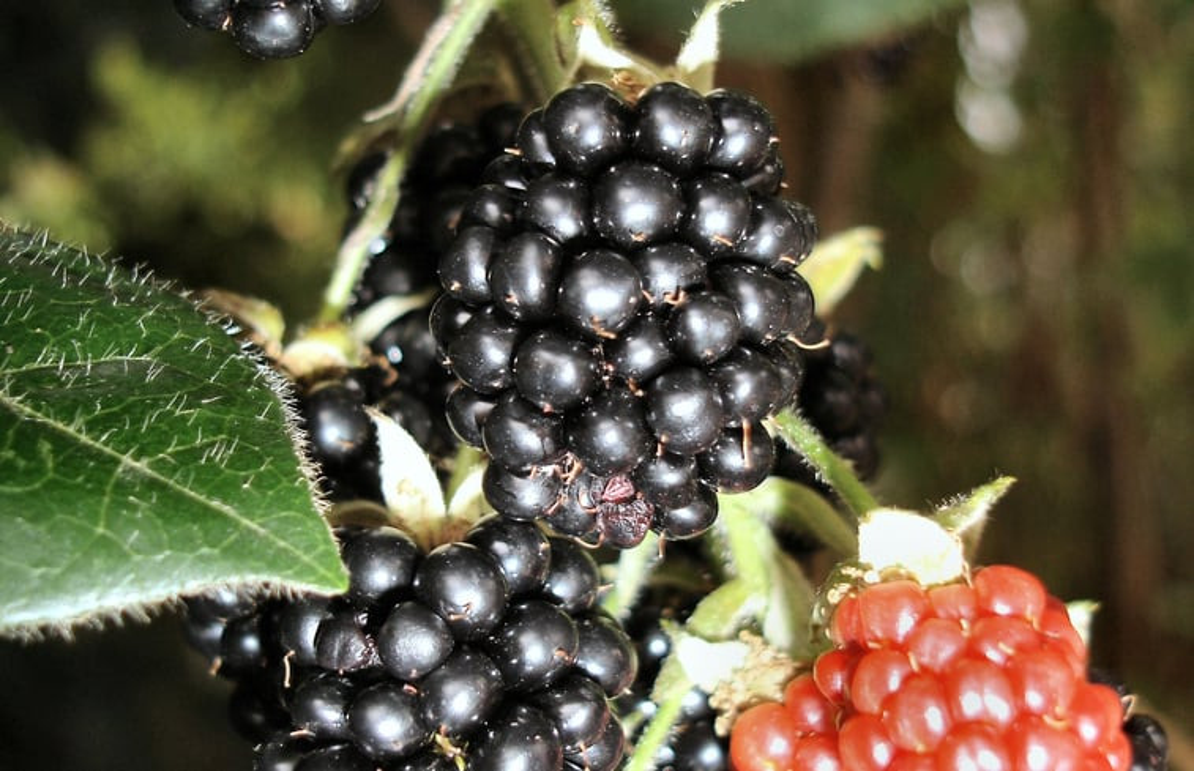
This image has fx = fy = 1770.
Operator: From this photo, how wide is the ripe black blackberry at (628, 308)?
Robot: 1.9 cm
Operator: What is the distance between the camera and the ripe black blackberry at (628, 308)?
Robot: 9.0 cm
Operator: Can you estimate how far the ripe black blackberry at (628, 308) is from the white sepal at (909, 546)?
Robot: 2.2 cm
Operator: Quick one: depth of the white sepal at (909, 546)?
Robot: 9.9 cm
